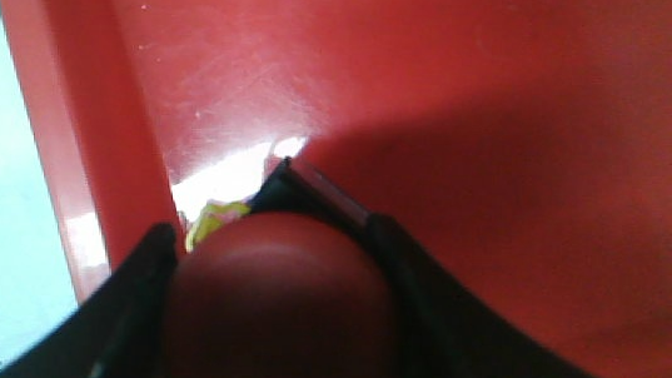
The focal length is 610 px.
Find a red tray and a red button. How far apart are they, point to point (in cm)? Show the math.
Red tray: pixel (434, 3), depth ≈ 19.1 cm
Red button: pixel (278, 309), depth ≈ 9.0 cm
Difference in the image plane ≈ 7.9 cm
Depth difference = 19.1 - 9.0 = 10.1 cm
Distance = sqrt(difference in the image plane^2 + depth difference^2) = sqrt(7.9^2 + 10.1^2) = 12.8 cm
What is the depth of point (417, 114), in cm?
19.1
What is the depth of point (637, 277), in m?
0.179
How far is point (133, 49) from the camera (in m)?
0.199
